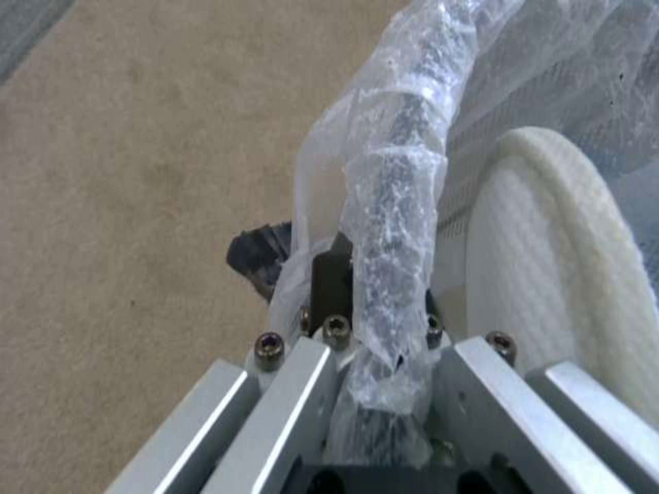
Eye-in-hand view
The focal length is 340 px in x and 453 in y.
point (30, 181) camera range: 47 cm
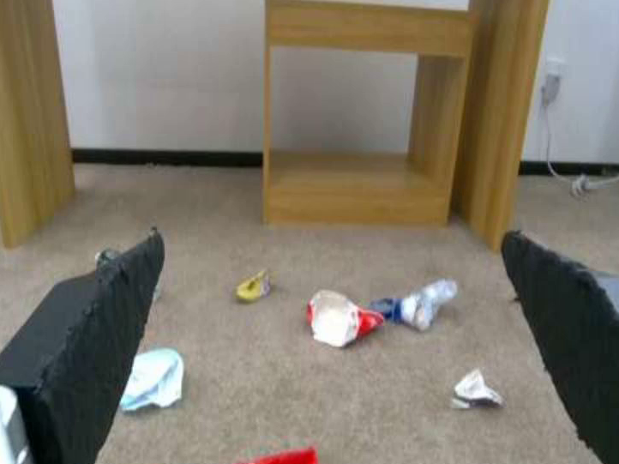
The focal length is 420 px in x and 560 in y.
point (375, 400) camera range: 70 cm
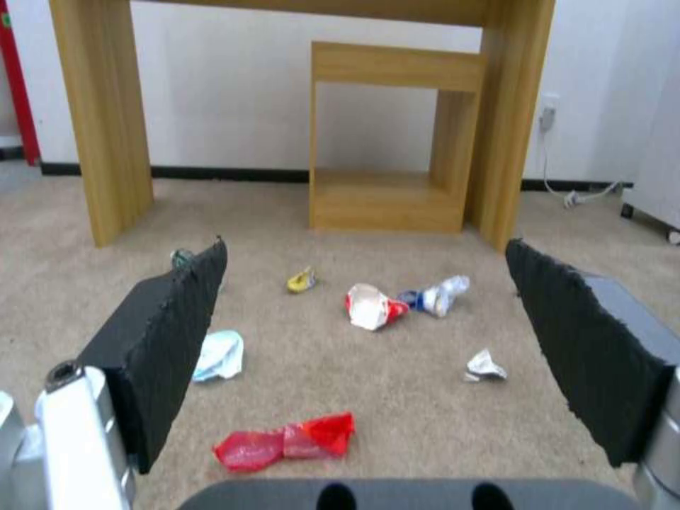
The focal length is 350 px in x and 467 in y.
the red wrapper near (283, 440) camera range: 54 cm
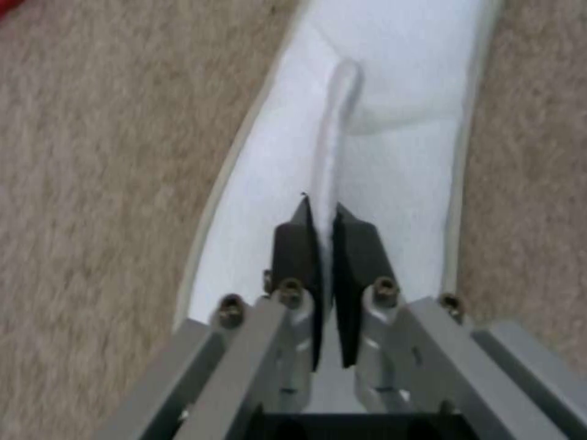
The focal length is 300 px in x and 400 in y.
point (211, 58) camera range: 15 cm
